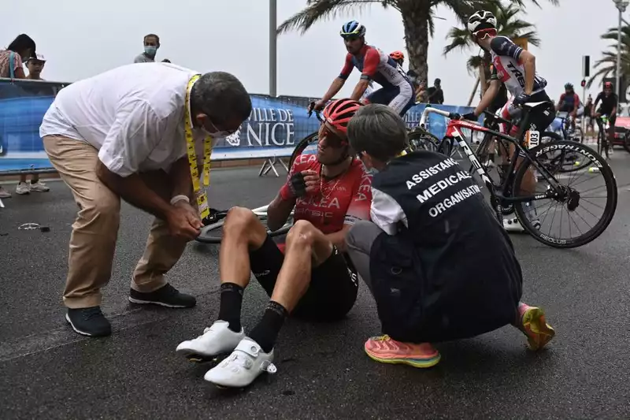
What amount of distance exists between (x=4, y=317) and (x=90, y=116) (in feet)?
3.80

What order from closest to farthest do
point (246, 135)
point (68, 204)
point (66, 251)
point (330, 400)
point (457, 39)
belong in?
point (330, 400)
point (66, 251)
point (68, 204)
point (246, 135)
point (457, 39)

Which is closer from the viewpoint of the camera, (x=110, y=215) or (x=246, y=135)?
(x=110, y=215)

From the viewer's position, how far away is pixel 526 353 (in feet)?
8.93

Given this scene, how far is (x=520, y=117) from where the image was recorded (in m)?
5.75

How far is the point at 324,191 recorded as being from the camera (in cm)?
304

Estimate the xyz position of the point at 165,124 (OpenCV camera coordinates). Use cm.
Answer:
(-67, -38, 265)

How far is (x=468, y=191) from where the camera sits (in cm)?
243

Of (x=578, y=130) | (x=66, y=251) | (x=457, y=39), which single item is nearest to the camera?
(x=66, y=251)

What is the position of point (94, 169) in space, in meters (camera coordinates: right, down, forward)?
(-1.08, -0.20, 2.89)

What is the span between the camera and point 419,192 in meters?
2.32

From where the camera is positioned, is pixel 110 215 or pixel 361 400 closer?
pixel 361 400

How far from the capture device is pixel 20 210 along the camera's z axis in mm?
6488

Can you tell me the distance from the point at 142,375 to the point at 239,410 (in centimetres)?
51

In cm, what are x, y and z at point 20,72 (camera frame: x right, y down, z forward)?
(-395, -184, 797)

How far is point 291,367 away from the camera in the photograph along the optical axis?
253cm

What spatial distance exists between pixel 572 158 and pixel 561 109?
15483 millimetres

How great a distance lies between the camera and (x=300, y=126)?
37.4 ft

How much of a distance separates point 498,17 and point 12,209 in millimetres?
24895

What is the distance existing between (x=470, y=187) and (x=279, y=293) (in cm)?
90

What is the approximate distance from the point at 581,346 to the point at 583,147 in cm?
250

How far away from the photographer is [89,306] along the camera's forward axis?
2.90 metres

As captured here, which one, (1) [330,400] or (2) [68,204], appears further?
(2) [68,204]
